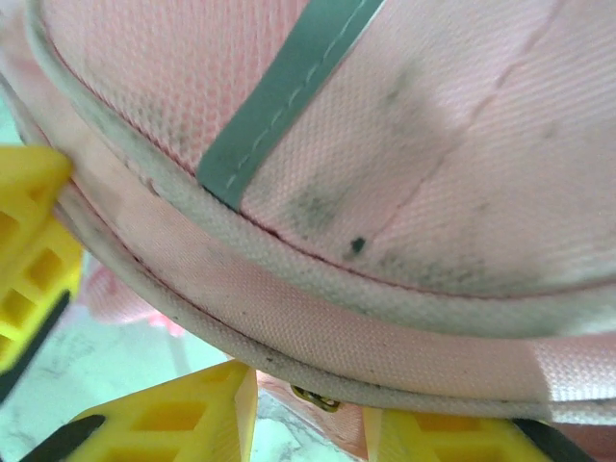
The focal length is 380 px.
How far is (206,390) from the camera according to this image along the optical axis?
2.91 inches

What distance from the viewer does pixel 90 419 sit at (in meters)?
0.063

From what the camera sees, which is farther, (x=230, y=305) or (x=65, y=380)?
(x=65, y=380)

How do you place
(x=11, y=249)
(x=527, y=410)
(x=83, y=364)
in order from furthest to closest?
(x=83, y=364)
(x=11, y=249)
(x=527, y=410)

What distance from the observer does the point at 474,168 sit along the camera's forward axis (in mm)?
60

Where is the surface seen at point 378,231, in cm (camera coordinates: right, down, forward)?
(1.2, 0.0, 6.2)

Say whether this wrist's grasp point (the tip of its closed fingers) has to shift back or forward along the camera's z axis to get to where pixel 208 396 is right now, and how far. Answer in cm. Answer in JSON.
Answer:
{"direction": "back", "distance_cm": 2.1}

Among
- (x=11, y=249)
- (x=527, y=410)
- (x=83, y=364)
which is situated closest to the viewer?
(x=527, y=410)

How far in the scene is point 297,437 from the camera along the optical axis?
0.183 meters

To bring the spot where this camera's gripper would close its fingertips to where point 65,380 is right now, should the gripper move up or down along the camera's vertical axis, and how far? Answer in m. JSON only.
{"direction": "down", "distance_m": 0.077}

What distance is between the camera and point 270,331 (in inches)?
2.86

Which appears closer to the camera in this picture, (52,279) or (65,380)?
(52,279)

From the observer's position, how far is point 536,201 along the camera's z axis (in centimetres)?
5.8

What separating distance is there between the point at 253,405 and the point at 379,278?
5.0 centimetres

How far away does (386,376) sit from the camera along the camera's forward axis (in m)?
0.064

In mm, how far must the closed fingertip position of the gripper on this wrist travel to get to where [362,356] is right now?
32

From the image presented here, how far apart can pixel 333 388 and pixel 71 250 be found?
91 millimetres

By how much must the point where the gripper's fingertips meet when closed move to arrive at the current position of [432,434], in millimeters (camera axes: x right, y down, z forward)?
(19, -4, -34)

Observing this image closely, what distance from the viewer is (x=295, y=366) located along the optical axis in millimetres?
72

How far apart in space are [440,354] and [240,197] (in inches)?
1.69

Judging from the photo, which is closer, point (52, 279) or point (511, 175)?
point (511, 175)

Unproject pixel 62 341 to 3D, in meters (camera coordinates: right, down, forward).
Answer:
(-0.197, 0.086, 0.301)

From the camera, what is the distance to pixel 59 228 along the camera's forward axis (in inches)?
4.23

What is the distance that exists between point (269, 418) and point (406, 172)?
0.172m

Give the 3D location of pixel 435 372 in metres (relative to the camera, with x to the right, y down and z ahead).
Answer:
(0.021, 0.022, 0.062)

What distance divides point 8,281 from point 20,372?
29mm

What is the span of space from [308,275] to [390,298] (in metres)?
0.014
